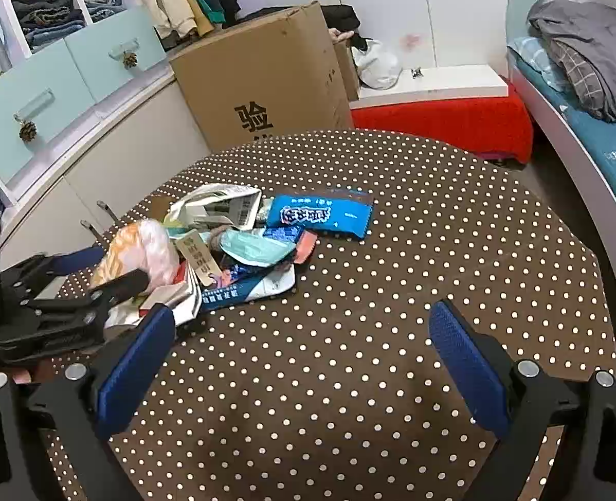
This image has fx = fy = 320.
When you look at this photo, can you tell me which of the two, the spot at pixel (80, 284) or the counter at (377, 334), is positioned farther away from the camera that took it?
spot at pixel (80, 284)
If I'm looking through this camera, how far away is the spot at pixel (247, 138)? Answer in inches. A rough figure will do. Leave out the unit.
39
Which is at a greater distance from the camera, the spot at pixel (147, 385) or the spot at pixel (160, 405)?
spot at pixel (160, 405)
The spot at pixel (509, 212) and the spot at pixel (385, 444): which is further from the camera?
spot at pixel (509, 212)
